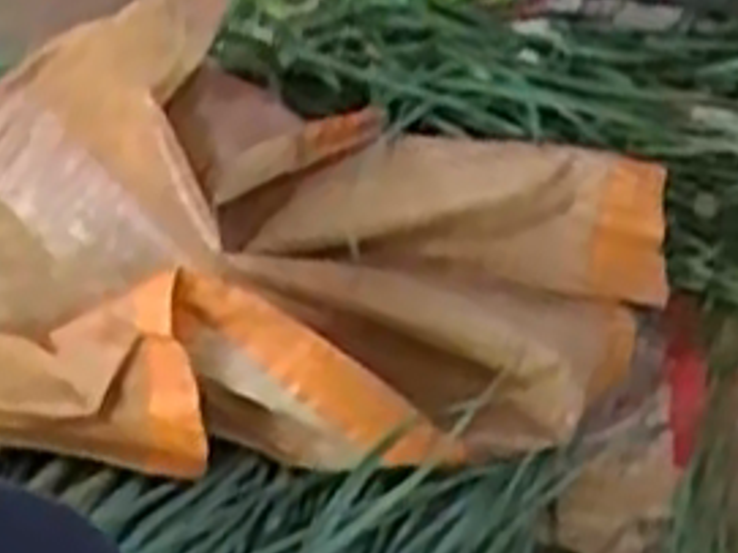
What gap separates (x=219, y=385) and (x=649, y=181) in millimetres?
384

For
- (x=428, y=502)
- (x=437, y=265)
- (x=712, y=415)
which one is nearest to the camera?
(x=428, y=502)

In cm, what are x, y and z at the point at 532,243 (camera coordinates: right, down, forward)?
(12.7, -2.5, 134.7)

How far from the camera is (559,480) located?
1.137 meters

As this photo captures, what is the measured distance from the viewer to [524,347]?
1.177 m

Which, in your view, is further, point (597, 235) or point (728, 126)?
point (728, 126)

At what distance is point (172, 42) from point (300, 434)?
1.019 feet

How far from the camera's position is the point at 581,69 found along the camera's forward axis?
4.933 ft

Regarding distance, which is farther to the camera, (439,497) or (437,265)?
(437,265)

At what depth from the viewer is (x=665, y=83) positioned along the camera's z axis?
1.535m

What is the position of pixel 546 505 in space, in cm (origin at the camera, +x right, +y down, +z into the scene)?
(11.3, 14.7, 111.2)

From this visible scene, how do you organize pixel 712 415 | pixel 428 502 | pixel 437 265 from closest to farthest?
pixel 428 502 < pixel 712 415 < pixel 437 265

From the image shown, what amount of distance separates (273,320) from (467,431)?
15.0 cm

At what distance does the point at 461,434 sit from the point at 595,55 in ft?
1.627

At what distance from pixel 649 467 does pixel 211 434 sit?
0.966 feet

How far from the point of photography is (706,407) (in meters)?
1.246

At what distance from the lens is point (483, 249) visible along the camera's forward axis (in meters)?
1.366

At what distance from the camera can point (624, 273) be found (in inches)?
52.14

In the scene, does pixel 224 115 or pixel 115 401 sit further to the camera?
pixel 224 115

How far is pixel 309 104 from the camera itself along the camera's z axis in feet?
4.577

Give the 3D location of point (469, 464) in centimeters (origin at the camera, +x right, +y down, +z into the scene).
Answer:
(6.6, 12.3, 113.6)

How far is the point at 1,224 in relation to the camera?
4.314 feet

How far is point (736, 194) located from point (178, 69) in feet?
1.549
